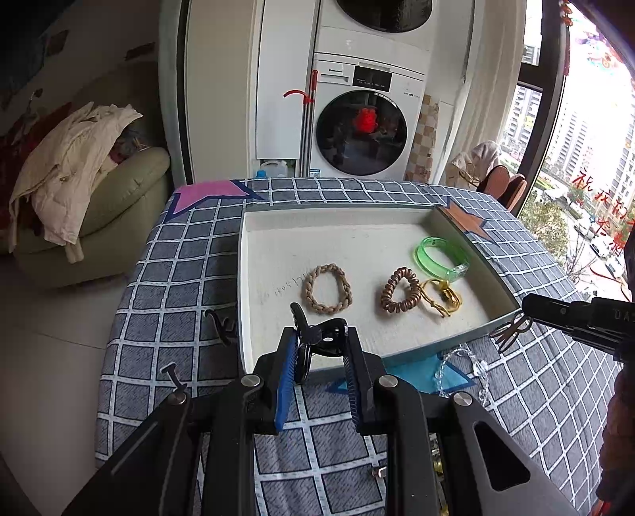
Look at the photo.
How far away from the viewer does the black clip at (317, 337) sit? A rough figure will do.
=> 12 cm
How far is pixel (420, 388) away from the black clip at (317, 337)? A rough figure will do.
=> 13 cm
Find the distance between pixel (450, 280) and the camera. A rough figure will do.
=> 27 cm
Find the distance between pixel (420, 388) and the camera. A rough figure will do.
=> 18 cm
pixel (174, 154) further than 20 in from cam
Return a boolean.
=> true
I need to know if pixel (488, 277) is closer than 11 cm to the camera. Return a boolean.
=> false
